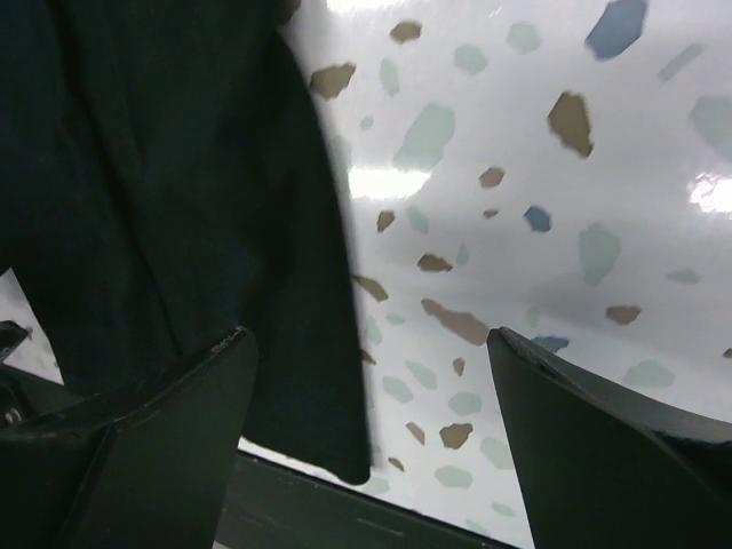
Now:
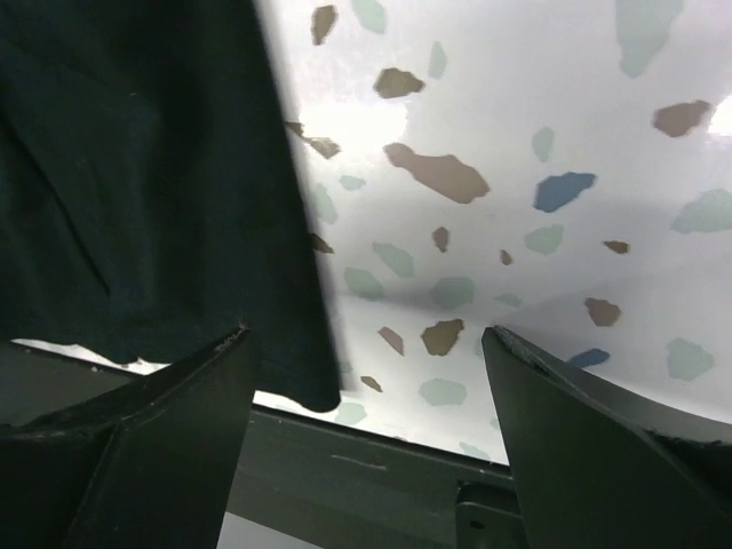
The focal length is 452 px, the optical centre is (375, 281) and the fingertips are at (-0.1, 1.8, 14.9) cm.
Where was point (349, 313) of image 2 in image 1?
[383, 409]
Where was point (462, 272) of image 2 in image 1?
[473, 390]
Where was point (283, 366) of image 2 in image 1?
[324, 445]
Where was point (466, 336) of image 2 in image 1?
[474, 436]
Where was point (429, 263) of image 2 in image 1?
[448, 381]
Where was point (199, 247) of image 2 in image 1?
[271, 348]
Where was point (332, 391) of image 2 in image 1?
[363, 467]
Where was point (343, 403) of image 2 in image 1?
[372, 477]
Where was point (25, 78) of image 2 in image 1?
[158, 216]
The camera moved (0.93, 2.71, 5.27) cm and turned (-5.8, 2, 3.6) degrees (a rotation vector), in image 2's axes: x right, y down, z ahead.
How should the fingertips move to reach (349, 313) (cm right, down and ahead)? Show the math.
Match in image 1: (383, 409)
Lens distortion: small
With the camera's turn undone = (383, 409) rotated by (5.8, -2, -3.6) degrees = (374, 361)
Disparity in y = 361 − 313 = 48 px
Pixels from centre = 361 − 281 = 80 px
Depth = (focal length × move down − pixels from centre × move ahead) ÷ disparity = (452 × 2.71 − 80 × 5.27) ÷ 48 = (1224.92 − 421.6) ÷ 48 = 803.32 ÷ 48 = 16.7 cm
Right of the camera = (x − centre x) × depth ÷ focal length = (349 − 375) × 16.7 ÷ 452 = -1.0 cm
Down from the camera = (y − centre y) × depth ÷ focal length = (313 − 281) × 16.7 ÷ 452 = 1.2 cm
From the fingertips = (right, down, depth) − fingertips = (-1.0, 1.2, 16.7) − (-0.1, 1.8, 14.9) = (-0.9, -0.6, 1.8) cm
Would closing now pinch that exact spot? no
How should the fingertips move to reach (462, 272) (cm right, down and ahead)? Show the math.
Match in image 1: (473, 390)
Lens distortion: small
With the camera's turn undone = (473, 390) rotated by (5.8, -2, -3.6) degrees = (460, 336)
Disparity in y = 336 − 272 = 64 px
Pixels from centre = 336 − 281 = 55 px
Depth = (focal length × move down − pixels from centre × move ahead) ÷ disparity = (452 × 2.71 − 55 × 5.27) ÷ 64 = (1224.92 − 289.85) ÷ 64 = 935.07 ÷ 64 = 14.6 cm
Right of the camera = (x − centre x) × depth ÷ focal length = (462 − 375) × 14.6 ÷ 452 = 2.8 cm
Down from the camera = (y − centre y) × depth ÷ focal length = (272 − 281) × 14.6 ÷ 452 = -0.3 cm
From the fingertips = (right, down, depth) − fingertips = (2.8, -0.3, 14.6) − (-0.1, 1.8, 14.9) = (2.9, -2.1, -0.3) cm
Would closing now pinch that exact spot? maybe
